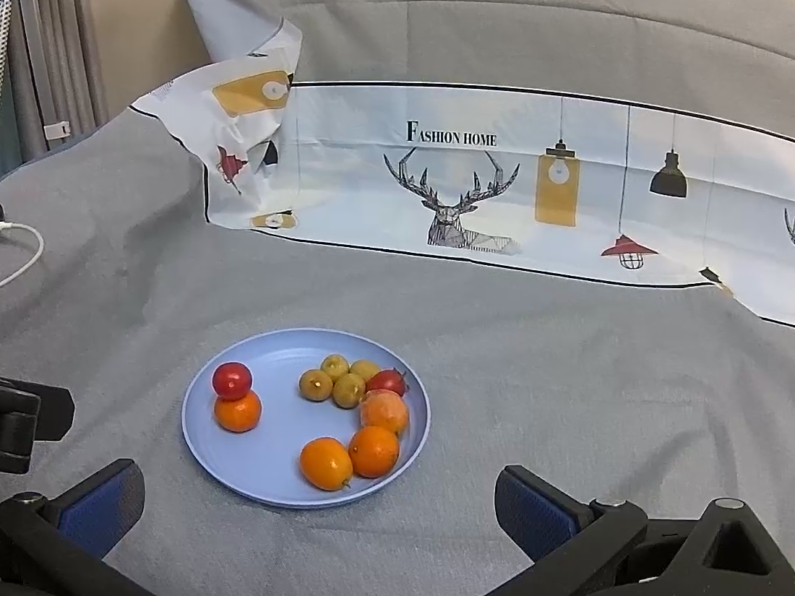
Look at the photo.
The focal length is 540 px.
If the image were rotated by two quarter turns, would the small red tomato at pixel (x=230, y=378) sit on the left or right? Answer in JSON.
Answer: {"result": "right"}
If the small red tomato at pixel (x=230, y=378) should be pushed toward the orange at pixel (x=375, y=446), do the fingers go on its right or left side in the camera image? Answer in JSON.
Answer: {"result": "left"}
